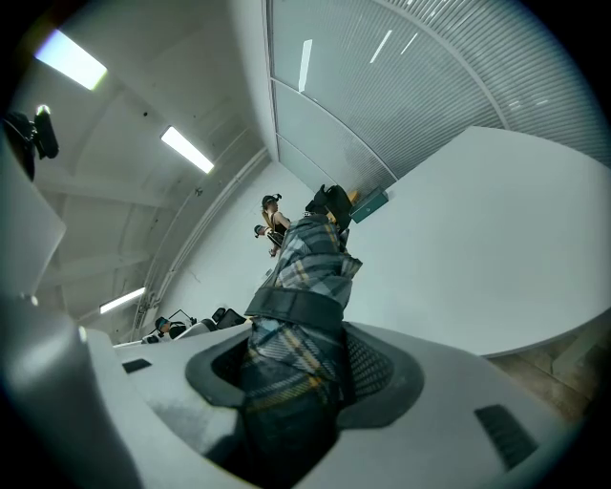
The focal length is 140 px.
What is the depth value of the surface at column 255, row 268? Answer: Somewhere near 324.1 centimetres.
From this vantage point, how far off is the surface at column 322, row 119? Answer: Its depth is about 121.1 centimetres.
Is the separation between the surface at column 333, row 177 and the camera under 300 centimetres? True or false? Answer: True
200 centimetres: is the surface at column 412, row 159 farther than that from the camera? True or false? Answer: False
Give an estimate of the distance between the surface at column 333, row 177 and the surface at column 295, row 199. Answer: My estimate is 132.4 centimetres.
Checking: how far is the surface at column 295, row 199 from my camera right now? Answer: Looks like 322.4 centimetres.
